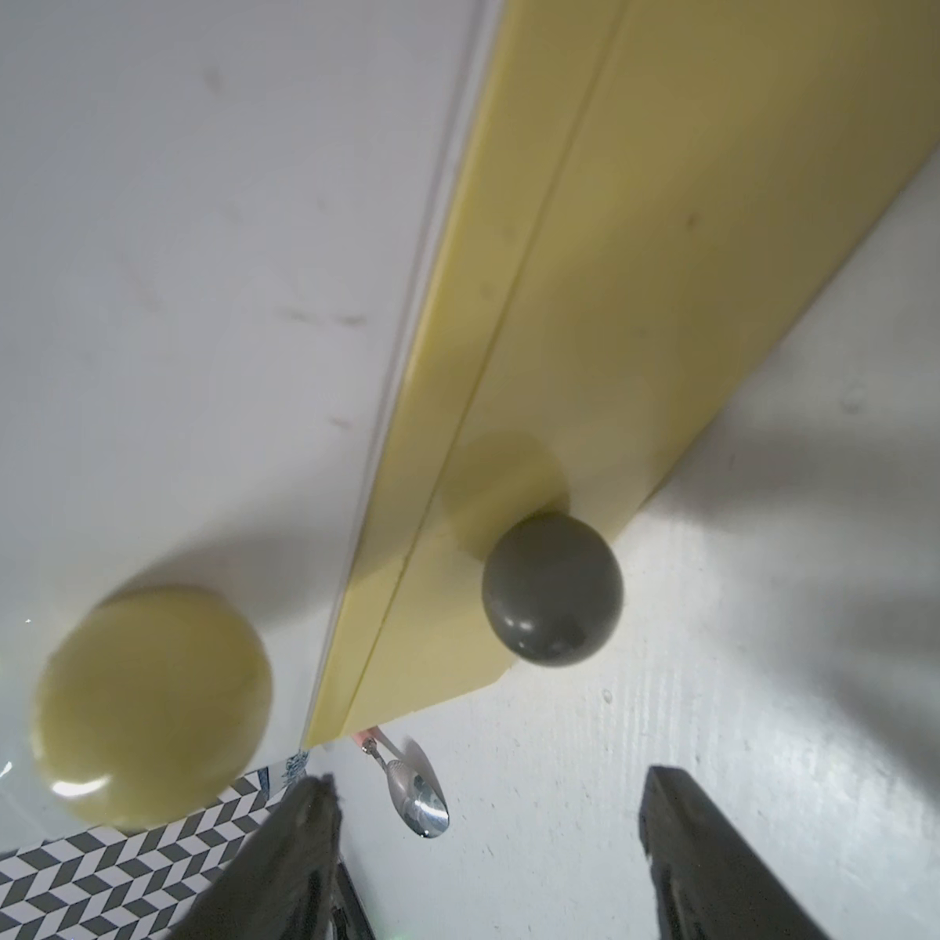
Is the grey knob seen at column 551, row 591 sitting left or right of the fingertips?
right

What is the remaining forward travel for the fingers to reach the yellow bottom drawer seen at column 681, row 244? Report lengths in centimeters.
roughly 1.3cm

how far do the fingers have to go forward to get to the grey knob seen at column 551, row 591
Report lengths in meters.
roughly 0.017m

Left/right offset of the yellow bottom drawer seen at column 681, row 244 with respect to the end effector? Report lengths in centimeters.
right: 2.8cm

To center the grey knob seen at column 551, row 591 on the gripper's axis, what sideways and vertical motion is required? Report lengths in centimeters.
right: 1.7cm / up: 2.7cm

